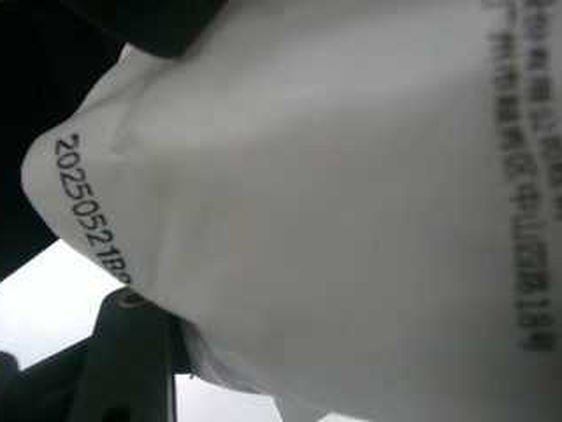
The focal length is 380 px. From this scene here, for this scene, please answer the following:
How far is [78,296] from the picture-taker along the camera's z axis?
0.32 meters

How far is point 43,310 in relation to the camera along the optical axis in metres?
0.31

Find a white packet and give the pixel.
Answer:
(348, 194)

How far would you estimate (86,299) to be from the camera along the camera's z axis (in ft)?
1.03

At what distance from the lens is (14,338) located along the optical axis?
0.29 m

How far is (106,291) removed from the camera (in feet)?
1.05

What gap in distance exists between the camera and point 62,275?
0.36m

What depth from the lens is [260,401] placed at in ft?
0.66

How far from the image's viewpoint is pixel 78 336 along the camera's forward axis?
0.906ft
